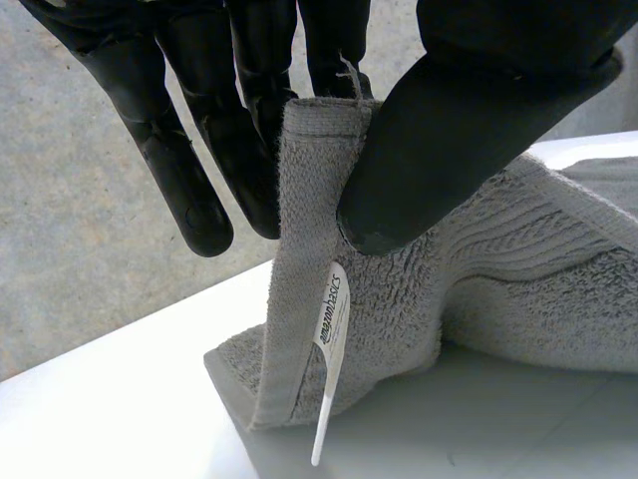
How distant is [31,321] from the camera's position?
560 mm

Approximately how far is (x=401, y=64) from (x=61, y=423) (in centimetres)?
77.3

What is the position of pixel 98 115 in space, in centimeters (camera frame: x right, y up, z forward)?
(-32.1, 18.5, 56.1)

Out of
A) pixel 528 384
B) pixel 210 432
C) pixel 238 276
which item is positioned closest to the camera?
pixel 528 384

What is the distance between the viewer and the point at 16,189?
53.1 centimetres

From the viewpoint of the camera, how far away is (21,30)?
1.675 ft

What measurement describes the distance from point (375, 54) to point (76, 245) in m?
0.611

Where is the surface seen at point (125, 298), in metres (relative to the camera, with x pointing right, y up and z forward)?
(-0.305, -0.088, 0.610)

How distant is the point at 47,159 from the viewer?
1.780ft

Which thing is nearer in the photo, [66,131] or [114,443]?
[114,443]

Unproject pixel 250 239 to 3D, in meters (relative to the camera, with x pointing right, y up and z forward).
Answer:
(-0.121, 0.005, 0.686)

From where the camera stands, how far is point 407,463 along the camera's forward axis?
0.215 meters

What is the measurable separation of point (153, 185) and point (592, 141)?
2.733ft

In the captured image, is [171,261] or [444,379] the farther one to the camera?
[171,261]

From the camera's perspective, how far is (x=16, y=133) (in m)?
0.523

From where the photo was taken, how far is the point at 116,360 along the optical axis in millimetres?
490

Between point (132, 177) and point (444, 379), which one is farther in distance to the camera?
point (132, 177)

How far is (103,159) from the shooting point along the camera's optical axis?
57.2 centimetres

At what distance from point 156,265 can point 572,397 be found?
57.4 cm

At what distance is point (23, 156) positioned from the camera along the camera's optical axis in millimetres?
530

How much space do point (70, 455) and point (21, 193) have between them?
381 mm

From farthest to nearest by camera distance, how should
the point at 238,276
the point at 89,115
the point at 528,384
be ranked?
the point at 238,276 → the point at 89,115 → the point at 528,384
